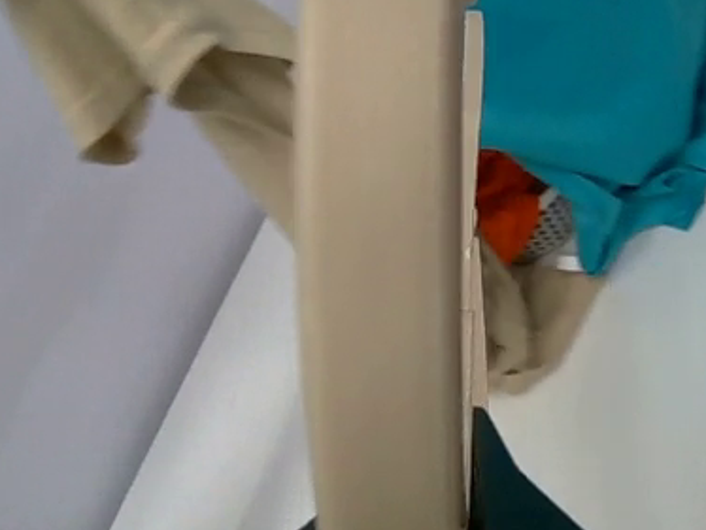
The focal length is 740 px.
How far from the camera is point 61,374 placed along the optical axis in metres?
0.953

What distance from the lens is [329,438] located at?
0.201 feet

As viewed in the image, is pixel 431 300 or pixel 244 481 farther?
pixel 244 481

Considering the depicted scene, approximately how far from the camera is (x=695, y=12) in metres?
0.642

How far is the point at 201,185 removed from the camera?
113.7 centimetres

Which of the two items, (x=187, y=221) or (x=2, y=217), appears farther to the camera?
(x=187, y=221)

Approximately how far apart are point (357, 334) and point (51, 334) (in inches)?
38.00

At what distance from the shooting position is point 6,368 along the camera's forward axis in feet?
2.979

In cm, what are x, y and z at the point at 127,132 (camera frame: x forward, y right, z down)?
(52.4, -14.7, -8.6)

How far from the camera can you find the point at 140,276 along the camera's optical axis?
1.049m

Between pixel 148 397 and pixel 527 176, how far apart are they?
0.618 m

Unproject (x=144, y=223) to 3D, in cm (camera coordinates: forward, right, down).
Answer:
(106.1, -27.9, -5.4)

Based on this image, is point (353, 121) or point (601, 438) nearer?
point (353, 121)

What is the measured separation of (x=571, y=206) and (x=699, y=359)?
19.3 cm

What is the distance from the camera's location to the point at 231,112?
0.512 metres

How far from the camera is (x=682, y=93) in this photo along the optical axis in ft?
2.124

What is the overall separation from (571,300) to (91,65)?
440 mm

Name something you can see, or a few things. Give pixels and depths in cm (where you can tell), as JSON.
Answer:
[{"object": "hanger", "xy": [386, 229]}, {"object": "t-shirt", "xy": [112, 2], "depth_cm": 47.0}]
